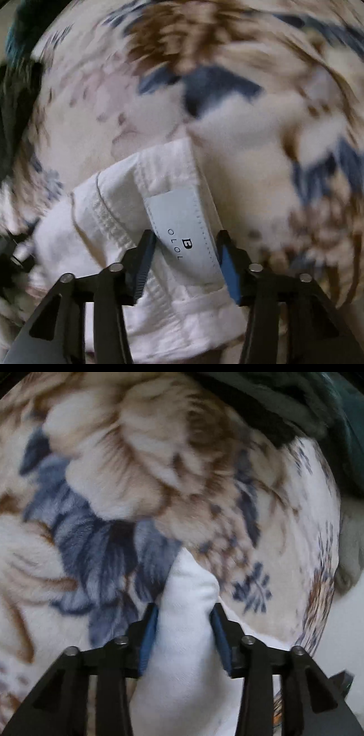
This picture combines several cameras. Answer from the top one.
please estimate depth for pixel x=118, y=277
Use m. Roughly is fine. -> 0.07 metres.
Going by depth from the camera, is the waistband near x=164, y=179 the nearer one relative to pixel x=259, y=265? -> No.
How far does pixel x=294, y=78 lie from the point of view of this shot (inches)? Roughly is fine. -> 3 inches.
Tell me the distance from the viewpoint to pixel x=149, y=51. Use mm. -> 127 millimetres.
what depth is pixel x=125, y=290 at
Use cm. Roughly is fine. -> 6 centimetres.
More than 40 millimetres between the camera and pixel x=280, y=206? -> Yes.
